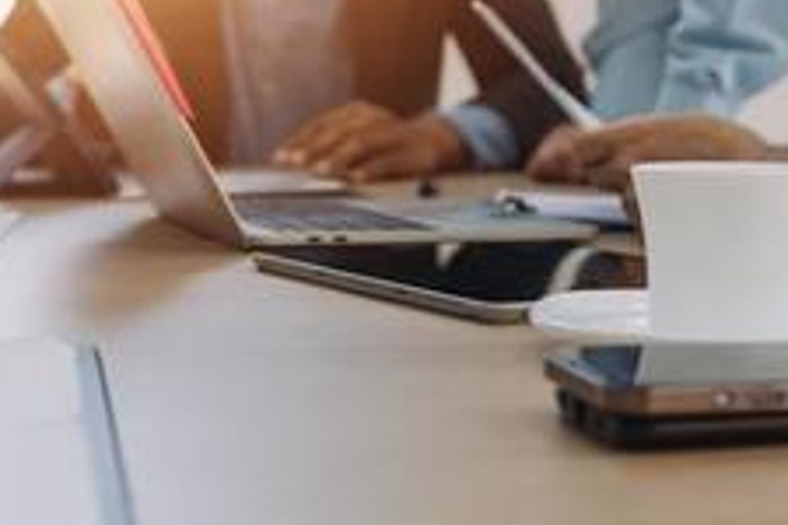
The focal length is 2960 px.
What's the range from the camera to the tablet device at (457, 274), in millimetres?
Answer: The tablet device at (457, 274) sits about 1194 millimetres away.
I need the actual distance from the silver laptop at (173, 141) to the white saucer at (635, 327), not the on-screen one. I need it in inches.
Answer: I get 13.9 inches.
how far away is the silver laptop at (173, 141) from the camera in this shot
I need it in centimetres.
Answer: Its depth is about 129.6 centimetres.
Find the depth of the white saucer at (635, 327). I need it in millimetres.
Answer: Somewhere near 1023 millimetres.
